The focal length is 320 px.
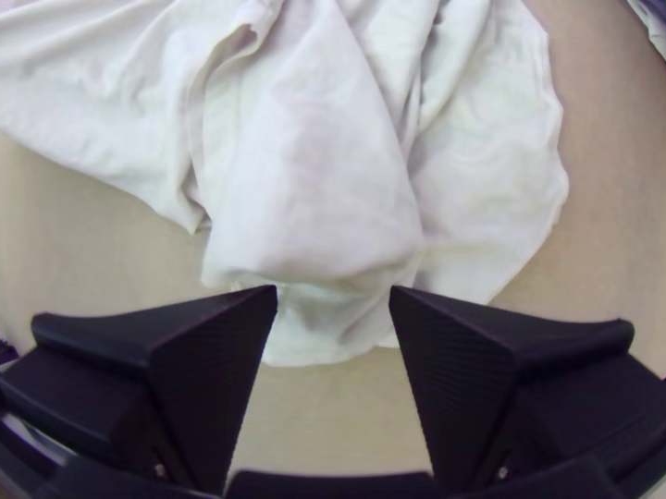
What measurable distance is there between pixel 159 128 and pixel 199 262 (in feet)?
0.300

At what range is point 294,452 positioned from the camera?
0.208 m

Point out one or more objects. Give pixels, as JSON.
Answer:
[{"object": "shirt", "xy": [308, 203]}]

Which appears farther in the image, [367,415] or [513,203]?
[367,415]

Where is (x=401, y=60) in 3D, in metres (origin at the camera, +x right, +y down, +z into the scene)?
(0.036, -0.098, 0.142)

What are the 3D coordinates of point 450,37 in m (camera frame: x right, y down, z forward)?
(0.065, -0.114, 0.136)

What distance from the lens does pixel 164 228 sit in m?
0.199

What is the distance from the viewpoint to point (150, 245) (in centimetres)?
20.2

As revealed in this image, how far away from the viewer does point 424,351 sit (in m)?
0.081

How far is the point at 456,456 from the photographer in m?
0.062

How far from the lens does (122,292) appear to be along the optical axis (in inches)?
8.36

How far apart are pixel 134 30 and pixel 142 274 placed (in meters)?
0.186

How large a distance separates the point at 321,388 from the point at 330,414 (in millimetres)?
23

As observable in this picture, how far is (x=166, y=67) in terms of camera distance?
161mm

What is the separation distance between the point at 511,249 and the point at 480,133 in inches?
2.74

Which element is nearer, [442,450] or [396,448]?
[442,450]

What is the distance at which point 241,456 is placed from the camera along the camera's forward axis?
0.217 metres

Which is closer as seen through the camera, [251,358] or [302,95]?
[251,358]
